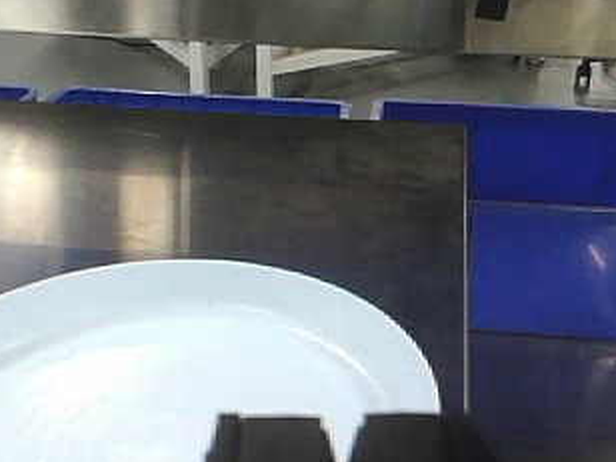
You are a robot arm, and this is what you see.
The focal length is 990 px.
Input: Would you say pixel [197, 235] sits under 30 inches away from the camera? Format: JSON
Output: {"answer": true}
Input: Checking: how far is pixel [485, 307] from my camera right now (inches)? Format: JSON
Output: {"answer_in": 42.4}
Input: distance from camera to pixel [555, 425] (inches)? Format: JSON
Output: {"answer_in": 39.3}
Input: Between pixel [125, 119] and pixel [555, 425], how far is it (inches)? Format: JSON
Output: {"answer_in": 23.4}
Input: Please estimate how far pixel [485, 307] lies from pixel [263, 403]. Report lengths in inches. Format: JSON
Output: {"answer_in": 29.8}
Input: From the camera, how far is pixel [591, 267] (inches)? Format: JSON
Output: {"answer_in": 40.9}
